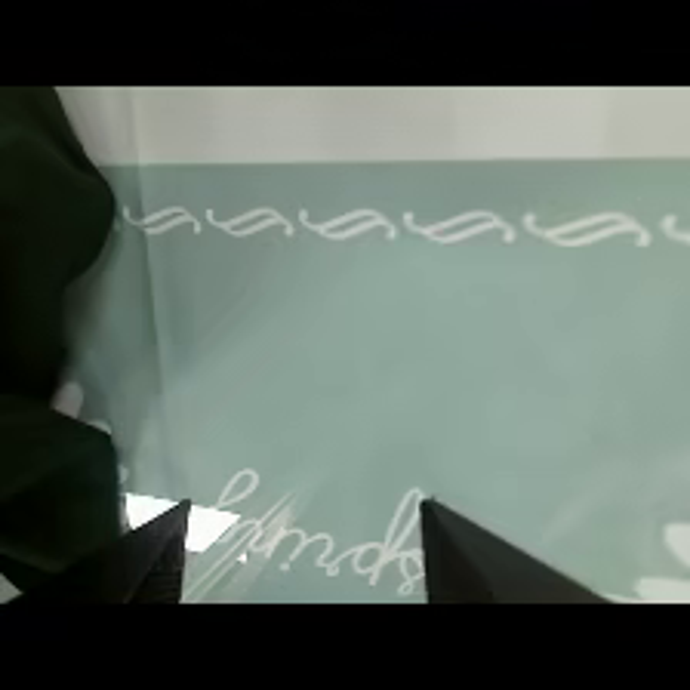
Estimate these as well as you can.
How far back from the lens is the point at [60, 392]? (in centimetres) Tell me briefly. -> Looking through the camera, the point at [60, 392] is about 31.1 cm away.
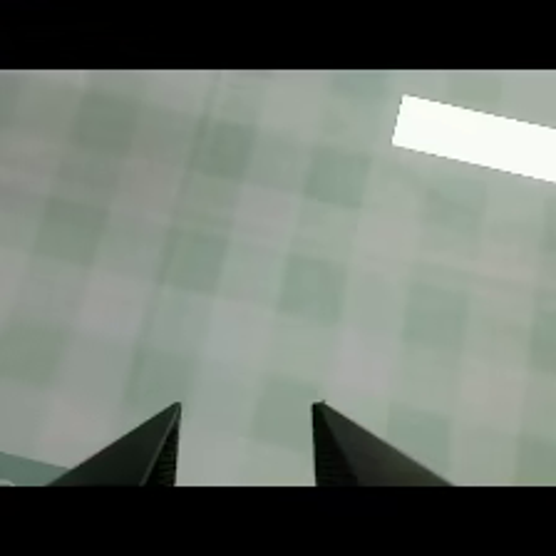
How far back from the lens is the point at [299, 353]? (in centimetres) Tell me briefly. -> Looking through the camera, the point at [299, 353] is about 35.7 cm away.
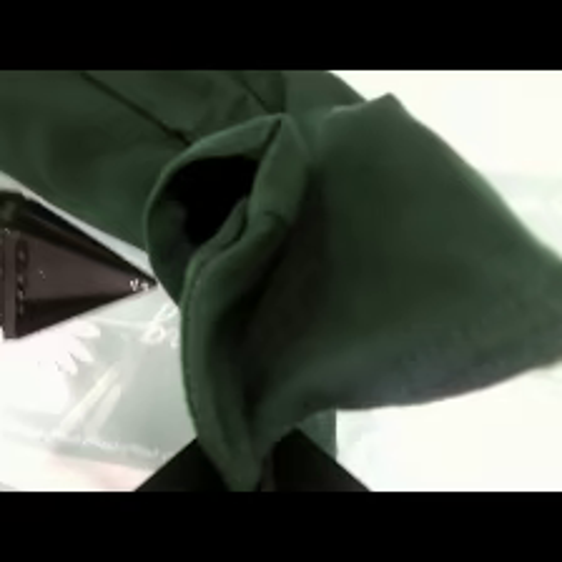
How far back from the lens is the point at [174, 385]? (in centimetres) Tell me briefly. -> Looking through the camera, the point at [174, 385] is about 47.5 cm away.
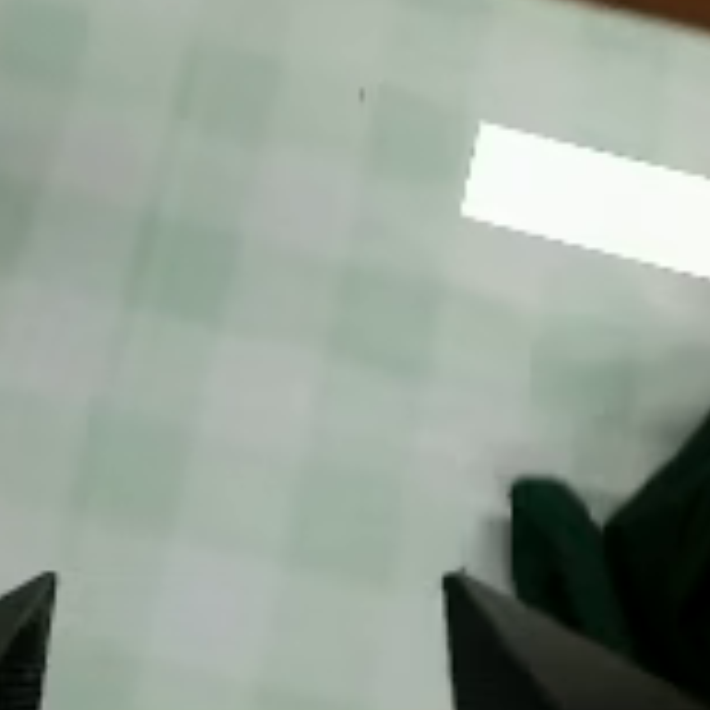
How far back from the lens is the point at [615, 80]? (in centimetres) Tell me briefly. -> Looking through the camera, the point at [615, 80] is about 47.8 cm away.
